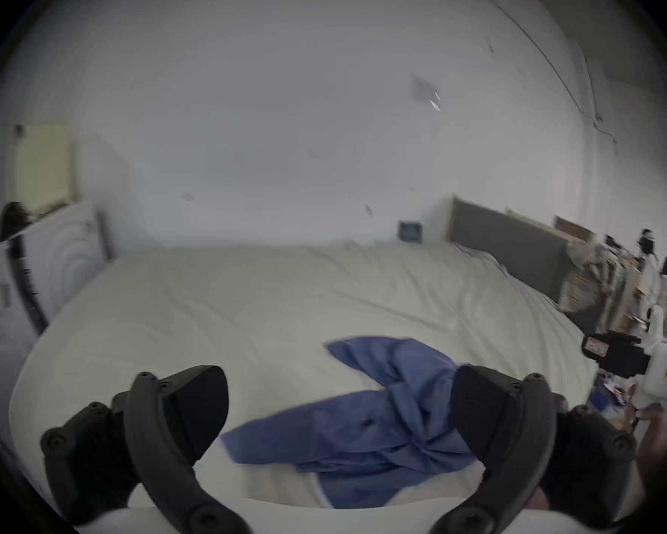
Prompt: is the point at (x=510, y=291) closer than 500 millimeters to the camera
Reply YES or NO.
Response: NO

Prompt: The point at (x=189, y=305) and the point at (x=420, y=157): which of them is farther from the lens?
Response: The point at (x=420, y=157)

Prompt: If you measured from the camera, would the point at (x=251, y=232) or the point at (x=414, y=238) be closer?
Response: The point at (x=251, y=232)

Prompt: What is the depth value of the point at (x=262, y=400)?
Response: Approximately 324 millimeters

Prompt: Range to the point at (x=352, y=106)?
Response: Approximately 916 millimeters

Prompt: Distance of the point at (x=352, y=106) relative to the point at (x=251, y=232)?
Response: Approximately 865 millimeters

Prompt: Could you tell me how far apart the point at (x=420, y=157) and the point at (x=262, y=400) really are?
Response: Approximately 1378 millimeters

